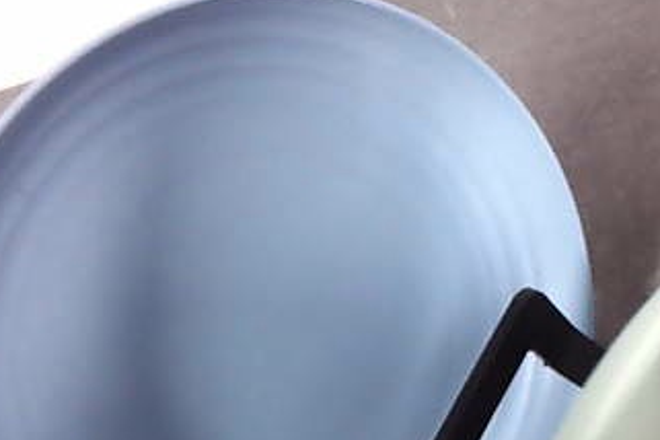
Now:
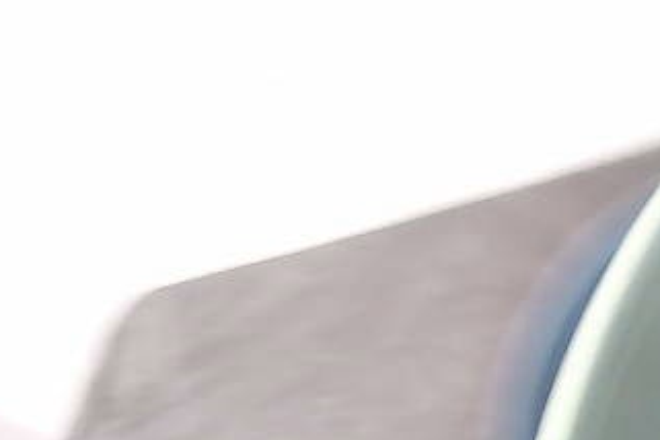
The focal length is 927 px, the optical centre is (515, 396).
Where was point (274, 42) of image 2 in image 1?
out of view
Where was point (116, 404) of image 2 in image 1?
out of view
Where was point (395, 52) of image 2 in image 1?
out of view
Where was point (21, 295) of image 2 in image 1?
out of view
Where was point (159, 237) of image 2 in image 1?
out of view
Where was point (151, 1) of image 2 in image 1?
out of view
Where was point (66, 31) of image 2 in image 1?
out of view
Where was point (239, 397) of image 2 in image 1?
out of view
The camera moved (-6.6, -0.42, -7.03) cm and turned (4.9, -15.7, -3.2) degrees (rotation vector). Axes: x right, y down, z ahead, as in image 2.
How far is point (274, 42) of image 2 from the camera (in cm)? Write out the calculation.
In image 1: out of view, so can't triangulate
Depth ≈ 61.3 cm
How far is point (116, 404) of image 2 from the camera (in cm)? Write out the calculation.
In image 1: out of view, so can't triangulate
Depth ≈ 89.7 cm
